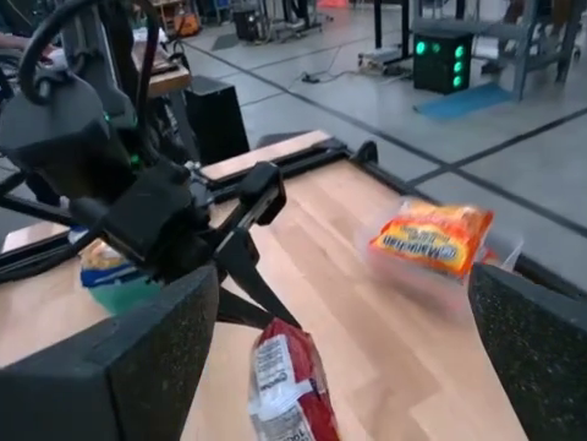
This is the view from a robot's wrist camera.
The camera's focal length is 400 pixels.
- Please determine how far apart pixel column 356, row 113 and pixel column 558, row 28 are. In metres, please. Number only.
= 1.9
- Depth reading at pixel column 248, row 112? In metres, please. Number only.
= 4.0
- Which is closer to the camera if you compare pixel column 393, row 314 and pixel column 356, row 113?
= pixel column 393, row 314
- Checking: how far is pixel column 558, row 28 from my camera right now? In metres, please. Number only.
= 3.3
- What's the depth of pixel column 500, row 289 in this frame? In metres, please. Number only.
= 0.1
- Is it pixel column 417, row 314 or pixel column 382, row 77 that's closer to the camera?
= pixel column 417, row 314
